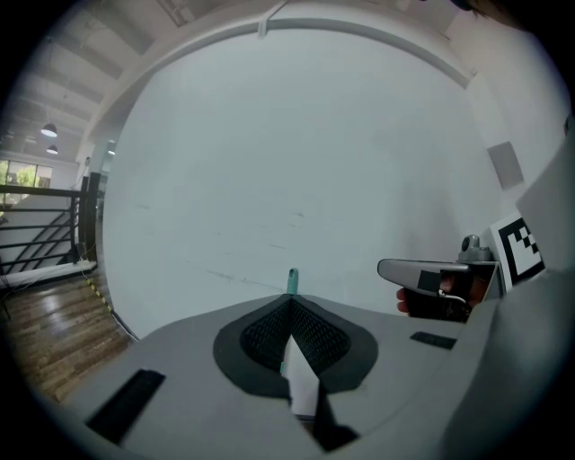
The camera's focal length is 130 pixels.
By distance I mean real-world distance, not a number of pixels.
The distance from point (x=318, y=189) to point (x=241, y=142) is 0.251 meters.
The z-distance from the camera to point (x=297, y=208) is 0.319 meters.
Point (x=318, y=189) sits 0.311 meters from the camera.
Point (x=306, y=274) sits 0.321 meters from the camera.
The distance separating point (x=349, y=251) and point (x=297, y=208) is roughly 0.162 meters.
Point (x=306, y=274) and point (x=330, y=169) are 0.264 meters apart.
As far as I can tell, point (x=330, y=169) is 0.306 meters from the camera.
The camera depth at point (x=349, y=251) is 0.308 meters.
